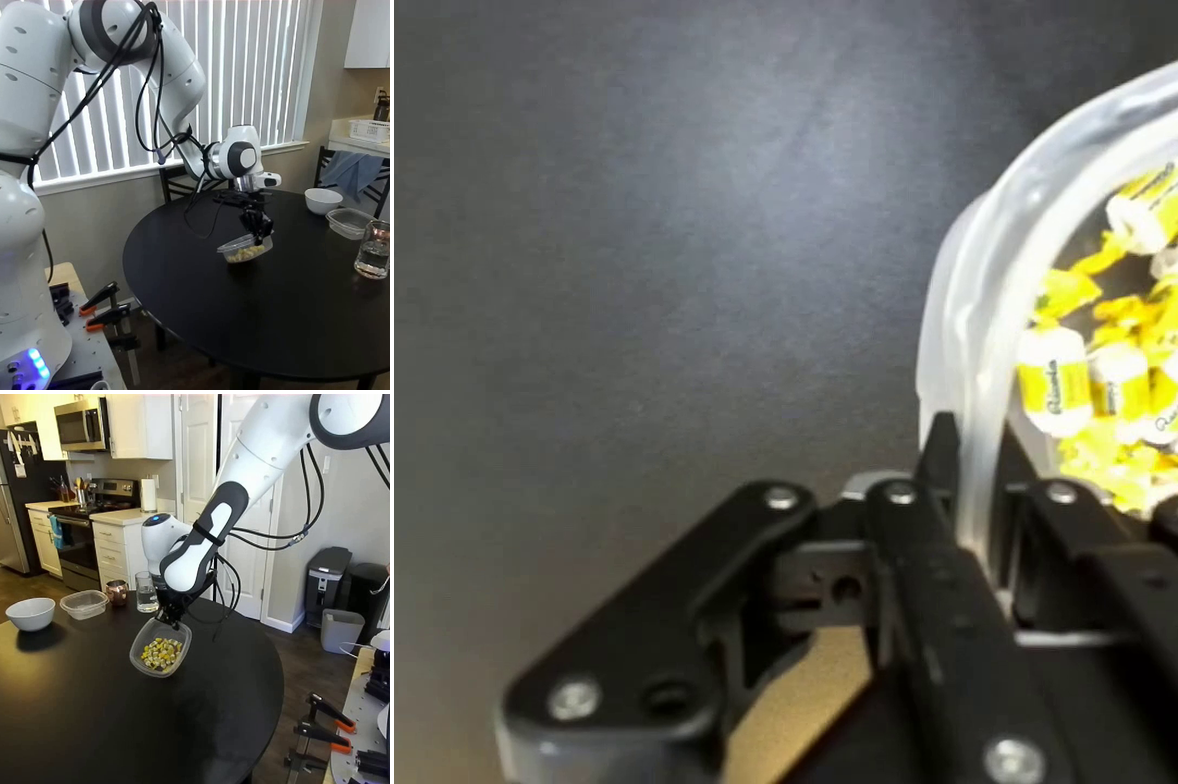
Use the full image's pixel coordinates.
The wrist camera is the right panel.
(1) Can you tell how far the spot at pixel (515, 740) is from the camera in mm? No need to be exact. Spell it out.
Solution: Eighty millimetres
(2) Can you tell how far the spot at pixel (566, 274) is from the camera in mm? No need to be exact. Spell it out.
Solution: Three hundred millimetres
(3) Can you tell how far the spot at pixel (466, 354) is from the camera in mm? No need to be exact. Spell it out.
Solution: Three hundred twenty-nine millimetres
(4) Can you tell how far the spot at pixel (723, 539) is from the camera in mm? No need to be exact. Spell it out.
Solution: One hundred fourteen millimetres
(5) Can you tell how far the spot at pixel (415, 140) is from the camera in mm? No need to be exact. Spell it out.
Solution: Two hundred ninety-three millimetres
(6) Can you tell how far the spot at pixel (716, 469) is from the camera in mm? No need to be exact. Spell it out.
Solution: Three hundred nineteen millimetres
(7) the depth at the spot at pixel (495, 581) in mm? No need to be exact. Spell it out.
Solution: Three hundred eighty-one millimetres
